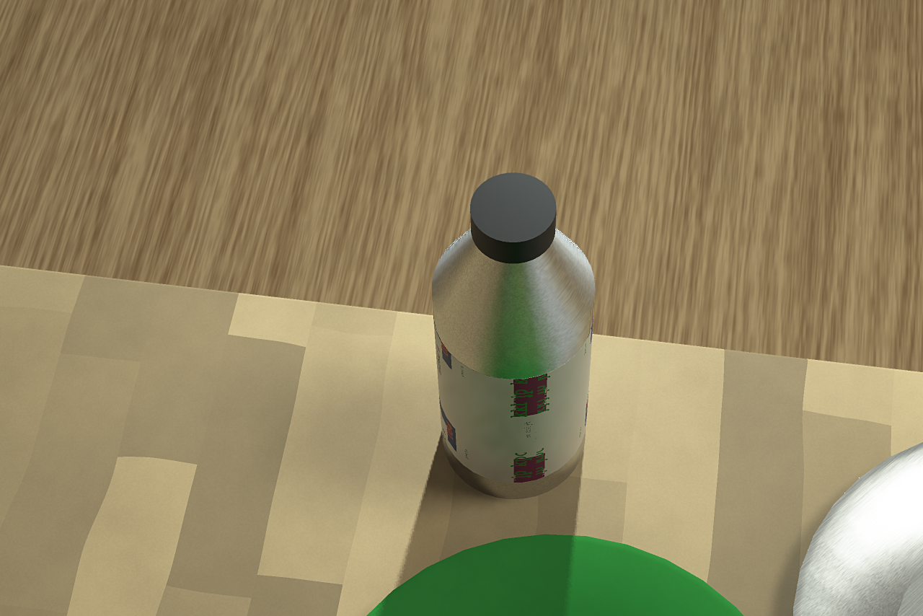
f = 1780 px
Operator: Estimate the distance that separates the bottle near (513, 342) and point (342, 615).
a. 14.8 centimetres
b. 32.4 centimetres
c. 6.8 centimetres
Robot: a
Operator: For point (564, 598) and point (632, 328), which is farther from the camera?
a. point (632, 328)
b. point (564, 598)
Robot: a
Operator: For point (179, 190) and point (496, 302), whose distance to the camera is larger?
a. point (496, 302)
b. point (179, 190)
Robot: b
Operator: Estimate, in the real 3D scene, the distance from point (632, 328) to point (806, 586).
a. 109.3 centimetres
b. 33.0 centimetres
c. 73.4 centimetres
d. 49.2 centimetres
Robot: a
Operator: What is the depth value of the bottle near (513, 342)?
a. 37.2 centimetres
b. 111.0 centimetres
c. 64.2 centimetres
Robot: c
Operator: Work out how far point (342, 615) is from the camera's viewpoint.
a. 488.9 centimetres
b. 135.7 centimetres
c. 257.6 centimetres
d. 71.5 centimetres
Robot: d
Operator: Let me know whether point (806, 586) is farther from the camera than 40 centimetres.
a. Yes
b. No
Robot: a
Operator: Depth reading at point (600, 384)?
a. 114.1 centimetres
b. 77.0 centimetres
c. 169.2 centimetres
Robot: b
